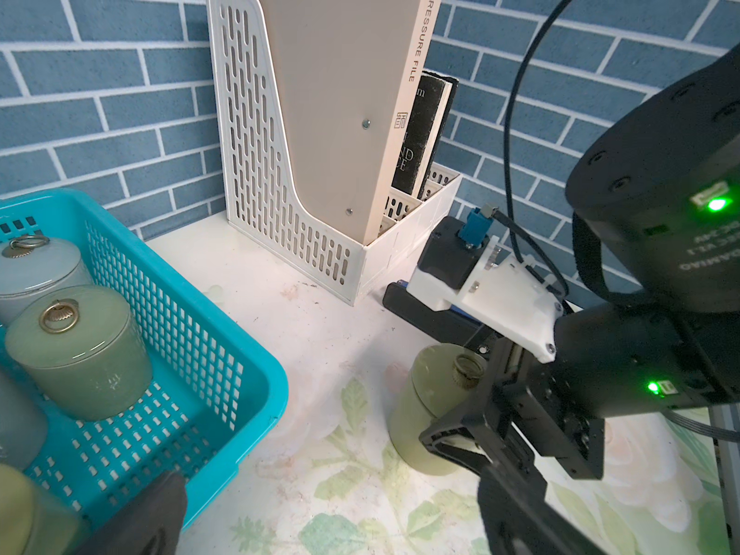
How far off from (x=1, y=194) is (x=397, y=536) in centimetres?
51.0

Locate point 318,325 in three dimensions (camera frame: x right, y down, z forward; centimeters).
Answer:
(-6.8, 5.8, 38.4)

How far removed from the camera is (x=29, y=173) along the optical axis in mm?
308

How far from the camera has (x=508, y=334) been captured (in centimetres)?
18.0

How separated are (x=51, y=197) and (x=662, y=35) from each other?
2.289 feet

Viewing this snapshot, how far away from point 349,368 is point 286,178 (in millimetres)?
231

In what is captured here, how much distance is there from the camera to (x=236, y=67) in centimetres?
35.7

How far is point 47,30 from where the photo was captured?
280 mm

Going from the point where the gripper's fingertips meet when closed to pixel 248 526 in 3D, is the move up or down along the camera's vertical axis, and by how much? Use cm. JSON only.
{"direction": "down", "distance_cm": 12.6}

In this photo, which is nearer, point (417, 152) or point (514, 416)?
point (514, 416)

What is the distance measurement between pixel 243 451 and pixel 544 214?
1.848 ft

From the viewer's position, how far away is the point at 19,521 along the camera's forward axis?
5.01 inches

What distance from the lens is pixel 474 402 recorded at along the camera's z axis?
0.189 meters

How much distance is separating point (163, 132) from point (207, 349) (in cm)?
34.0

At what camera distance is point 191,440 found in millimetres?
252

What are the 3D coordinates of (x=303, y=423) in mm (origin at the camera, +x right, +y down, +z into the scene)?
(-67, 135, 290)

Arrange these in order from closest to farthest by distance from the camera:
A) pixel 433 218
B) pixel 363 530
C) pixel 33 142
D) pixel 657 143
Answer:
pixel 657 143, pixel 363 530, pixel 33 142, pixel 433 218

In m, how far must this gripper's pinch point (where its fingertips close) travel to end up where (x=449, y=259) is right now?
0.128

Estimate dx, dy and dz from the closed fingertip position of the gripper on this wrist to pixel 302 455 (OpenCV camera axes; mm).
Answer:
(-50, 96, 178)

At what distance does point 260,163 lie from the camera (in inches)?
15.78

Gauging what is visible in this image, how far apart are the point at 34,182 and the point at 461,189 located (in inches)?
24.73

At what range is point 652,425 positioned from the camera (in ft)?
1.308

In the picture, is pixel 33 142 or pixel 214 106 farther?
pixel 214 106

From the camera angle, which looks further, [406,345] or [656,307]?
[406,345]

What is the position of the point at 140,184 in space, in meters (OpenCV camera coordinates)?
(-0.330, -0.125, 0.414)

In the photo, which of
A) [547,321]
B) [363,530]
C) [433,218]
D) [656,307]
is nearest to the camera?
[656,307]

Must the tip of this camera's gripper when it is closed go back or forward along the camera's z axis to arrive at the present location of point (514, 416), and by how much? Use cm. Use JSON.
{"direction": "forward", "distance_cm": 9.0}
